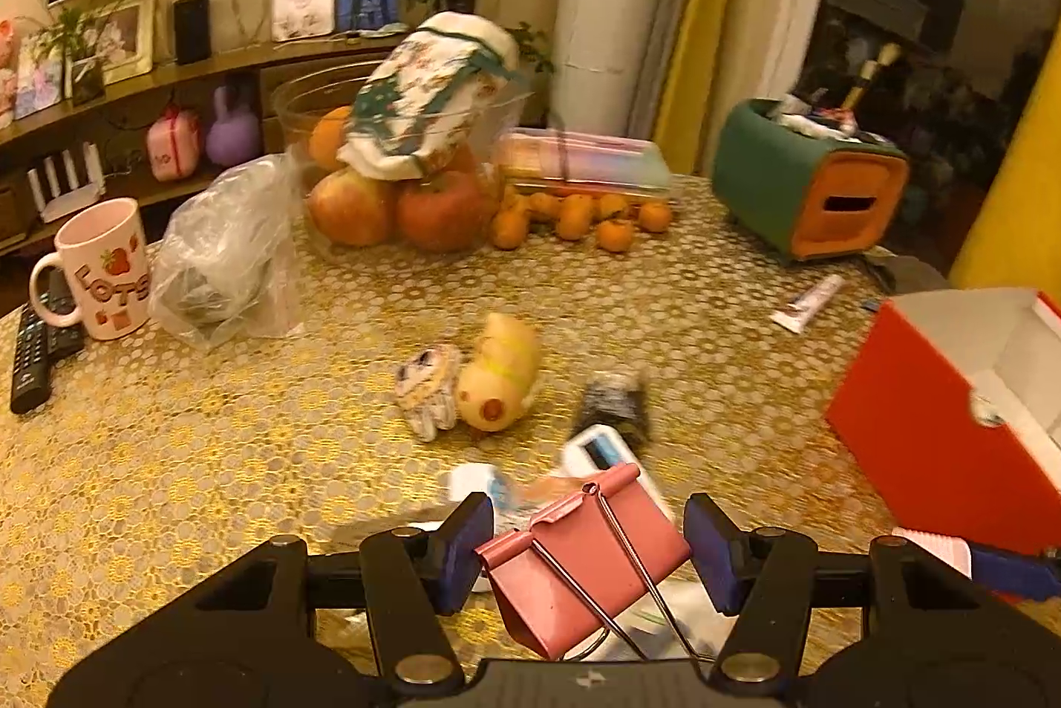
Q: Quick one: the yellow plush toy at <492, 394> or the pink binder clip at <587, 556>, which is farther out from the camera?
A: The yellow plush toy.
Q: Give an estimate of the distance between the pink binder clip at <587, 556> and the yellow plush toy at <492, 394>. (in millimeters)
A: 205 mm.
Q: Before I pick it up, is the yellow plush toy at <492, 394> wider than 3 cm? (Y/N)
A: Y.
